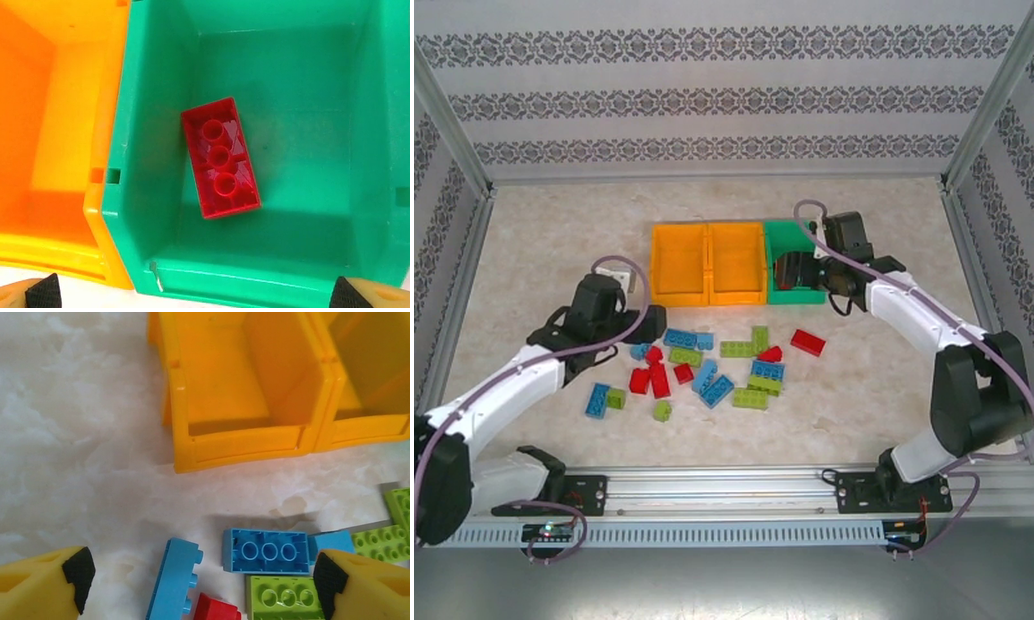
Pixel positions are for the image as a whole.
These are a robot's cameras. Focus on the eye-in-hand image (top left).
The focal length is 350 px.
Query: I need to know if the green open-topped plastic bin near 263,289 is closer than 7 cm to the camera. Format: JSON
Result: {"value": false}
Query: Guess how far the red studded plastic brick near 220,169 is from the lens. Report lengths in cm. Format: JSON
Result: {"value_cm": 19.9}
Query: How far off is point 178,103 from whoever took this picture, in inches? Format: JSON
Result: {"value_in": 8.3}
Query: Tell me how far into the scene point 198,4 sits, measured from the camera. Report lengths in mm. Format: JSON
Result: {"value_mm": 215}
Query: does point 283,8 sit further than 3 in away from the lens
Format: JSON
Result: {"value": true}
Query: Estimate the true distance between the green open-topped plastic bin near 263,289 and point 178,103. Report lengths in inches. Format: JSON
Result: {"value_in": 4.4}
